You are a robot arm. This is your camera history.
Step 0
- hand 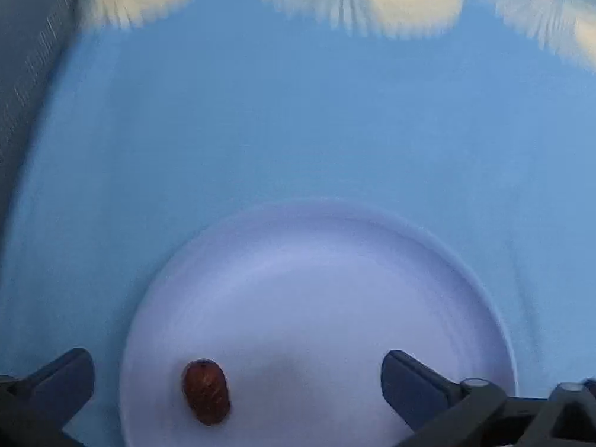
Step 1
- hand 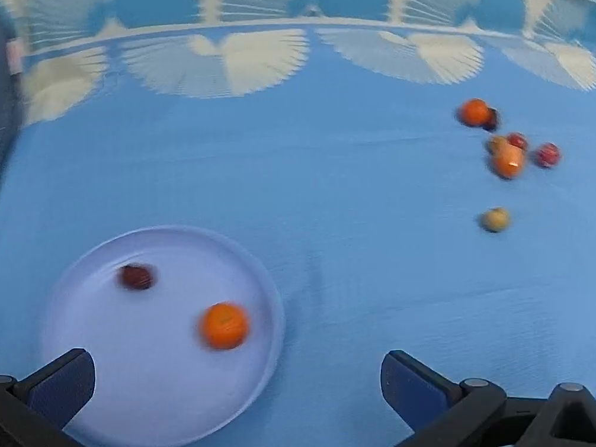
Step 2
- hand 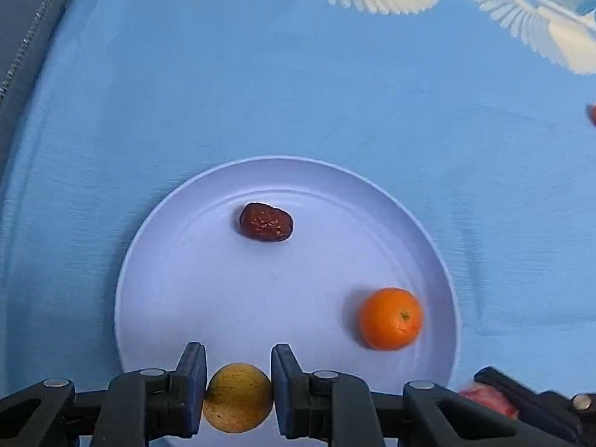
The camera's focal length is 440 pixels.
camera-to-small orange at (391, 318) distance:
23.2cm.
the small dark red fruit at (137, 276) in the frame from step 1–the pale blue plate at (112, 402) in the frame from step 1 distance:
11.2cm.
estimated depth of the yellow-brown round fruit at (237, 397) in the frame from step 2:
12.4cm.
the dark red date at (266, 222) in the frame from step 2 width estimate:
2.3cm.
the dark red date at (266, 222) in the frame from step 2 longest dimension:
3.5cm.
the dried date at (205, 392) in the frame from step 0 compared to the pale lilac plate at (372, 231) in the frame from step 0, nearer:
The dried date.
